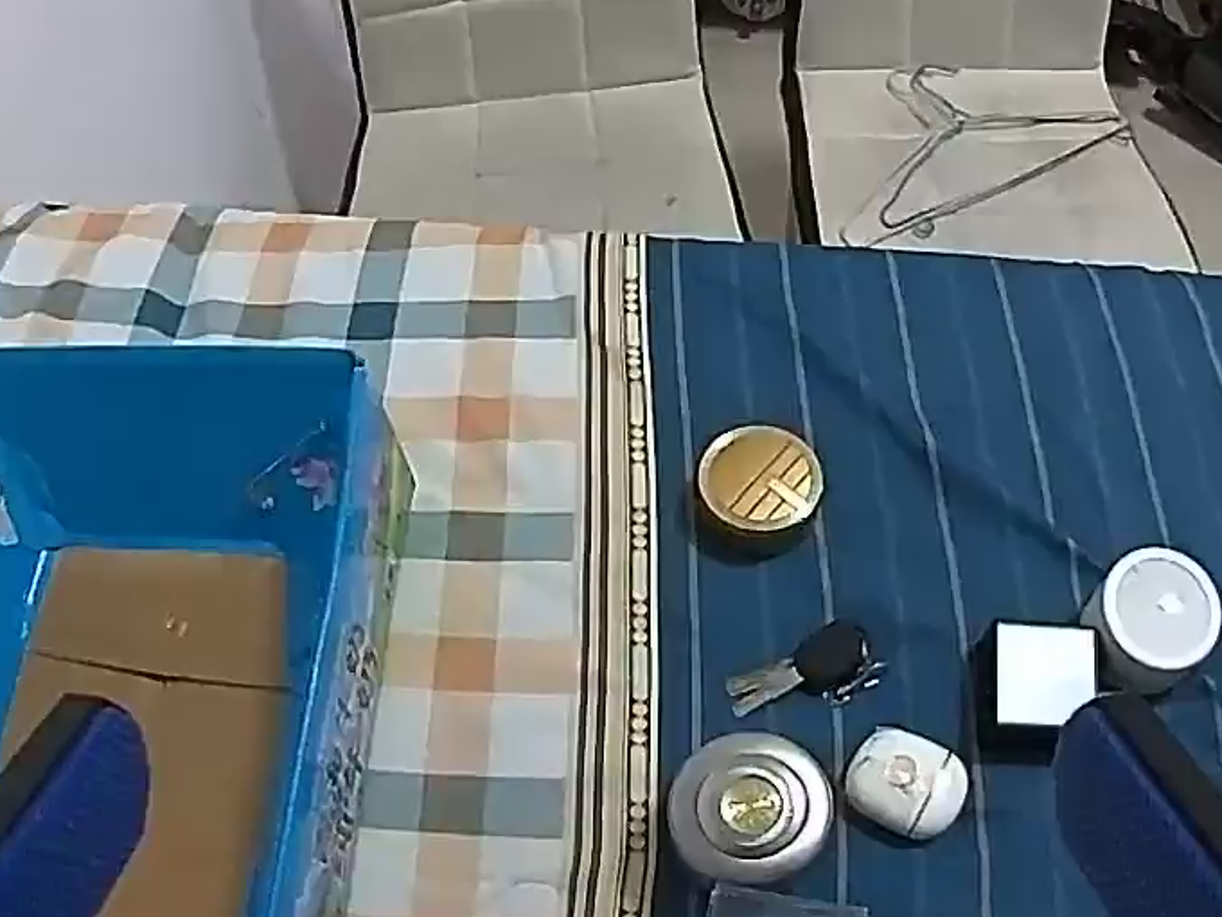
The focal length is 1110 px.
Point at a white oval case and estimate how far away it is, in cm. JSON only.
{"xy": [908, 781], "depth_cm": 46.0}
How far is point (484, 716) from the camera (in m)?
0.507
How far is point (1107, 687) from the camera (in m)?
0.493
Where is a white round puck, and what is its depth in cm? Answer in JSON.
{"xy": [1163, 619], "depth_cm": 48.1}
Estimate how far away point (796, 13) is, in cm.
118.0
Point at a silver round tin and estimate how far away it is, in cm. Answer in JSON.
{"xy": [750, 808], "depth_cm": 43.2}
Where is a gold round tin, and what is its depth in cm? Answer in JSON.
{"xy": [759, 488], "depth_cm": 55.1}
